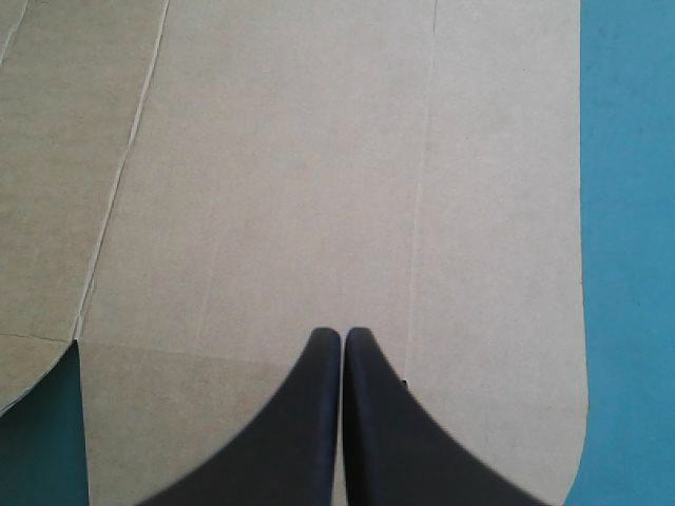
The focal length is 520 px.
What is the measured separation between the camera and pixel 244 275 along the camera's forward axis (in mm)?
307

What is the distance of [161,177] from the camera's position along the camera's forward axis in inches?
12.73

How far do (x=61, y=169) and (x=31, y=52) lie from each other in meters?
0.09

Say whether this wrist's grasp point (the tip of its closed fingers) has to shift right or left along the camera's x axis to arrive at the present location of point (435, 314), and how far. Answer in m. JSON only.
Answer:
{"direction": "right", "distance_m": 0.056}

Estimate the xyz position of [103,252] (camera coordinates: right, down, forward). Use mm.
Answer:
(-136, 14, 308)

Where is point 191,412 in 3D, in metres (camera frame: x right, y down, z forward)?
(-0.078, 0.100, 0.283)

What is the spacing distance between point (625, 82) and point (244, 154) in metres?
0.26

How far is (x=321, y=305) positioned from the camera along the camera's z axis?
0.30 m

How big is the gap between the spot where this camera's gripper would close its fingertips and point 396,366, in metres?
0.18

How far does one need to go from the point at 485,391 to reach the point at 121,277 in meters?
0.22

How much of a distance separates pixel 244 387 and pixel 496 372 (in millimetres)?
141

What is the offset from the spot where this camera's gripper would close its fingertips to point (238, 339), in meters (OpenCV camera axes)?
(-0.056, 0.031, 0.173)

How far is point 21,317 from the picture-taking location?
29.5cm

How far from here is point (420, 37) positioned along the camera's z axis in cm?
35.9

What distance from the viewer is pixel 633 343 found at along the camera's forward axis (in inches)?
11.94

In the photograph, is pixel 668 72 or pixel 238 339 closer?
pixel 238 339

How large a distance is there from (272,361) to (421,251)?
0.356 feet

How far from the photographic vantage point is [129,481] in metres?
0.27

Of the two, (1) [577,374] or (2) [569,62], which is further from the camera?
(2) [569,62]

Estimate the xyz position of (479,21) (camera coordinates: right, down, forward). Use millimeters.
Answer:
(99, -143, 364)

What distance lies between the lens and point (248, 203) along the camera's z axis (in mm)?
320

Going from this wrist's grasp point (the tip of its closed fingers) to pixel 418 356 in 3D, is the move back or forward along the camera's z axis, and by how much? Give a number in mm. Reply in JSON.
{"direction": "forward", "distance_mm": 174}

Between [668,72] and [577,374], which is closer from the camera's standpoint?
[577,374]

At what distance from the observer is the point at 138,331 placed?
0.29m

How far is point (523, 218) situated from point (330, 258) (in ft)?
0.40
